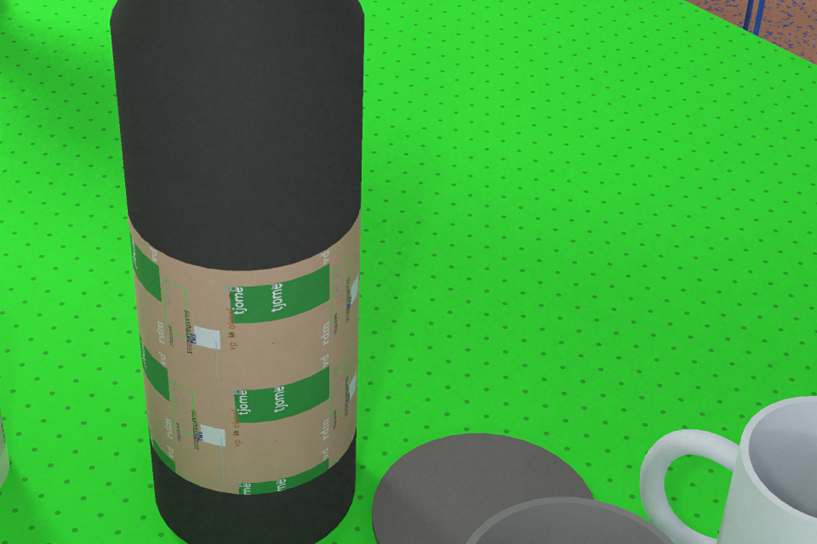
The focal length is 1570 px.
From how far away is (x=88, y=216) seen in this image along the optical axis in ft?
2.750

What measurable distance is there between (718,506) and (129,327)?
29.4 cm

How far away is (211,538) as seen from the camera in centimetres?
65.2

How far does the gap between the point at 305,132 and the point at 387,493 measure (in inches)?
8.28

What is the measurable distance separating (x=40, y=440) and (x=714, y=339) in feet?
1.074

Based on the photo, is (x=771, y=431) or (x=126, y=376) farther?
(x=126, y=376)

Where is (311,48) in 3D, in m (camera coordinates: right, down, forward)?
(-0.032, -0.074, 0.518)

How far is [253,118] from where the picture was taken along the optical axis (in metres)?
0.520

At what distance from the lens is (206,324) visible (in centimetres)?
57.7

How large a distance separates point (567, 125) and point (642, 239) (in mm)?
113

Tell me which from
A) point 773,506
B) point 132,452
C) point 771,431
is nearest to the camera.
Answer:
point 773,506

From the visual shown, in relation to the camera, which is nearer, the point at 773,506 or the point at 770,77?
the point at 773,506

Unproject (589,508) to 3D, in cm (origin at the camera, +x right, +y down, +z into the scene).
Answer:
(6.4, 8.4, 55.7)

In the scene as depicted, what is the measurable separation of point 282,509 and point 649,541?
0.164 metres

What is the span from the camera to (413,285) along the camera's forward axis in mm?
802

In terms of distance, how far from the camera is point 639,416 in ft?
2.404

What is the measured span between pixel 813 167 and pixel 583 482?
11.78 inches

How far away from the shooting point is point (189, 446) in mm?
623

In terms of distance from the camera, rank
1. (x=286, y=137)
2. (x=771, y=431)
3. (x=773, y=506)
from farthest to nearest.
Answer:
(x=771, y=431), (x=773, y=506), (x=286, y=137)

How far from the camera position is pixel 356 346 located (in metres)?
0.629

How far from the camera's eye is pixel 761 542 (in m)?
0.579

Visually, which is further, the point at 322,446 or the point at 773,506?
the point at 322,446

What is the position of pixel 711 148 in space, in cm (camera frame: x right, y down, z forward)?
(17.5, -7.2, 91.0)
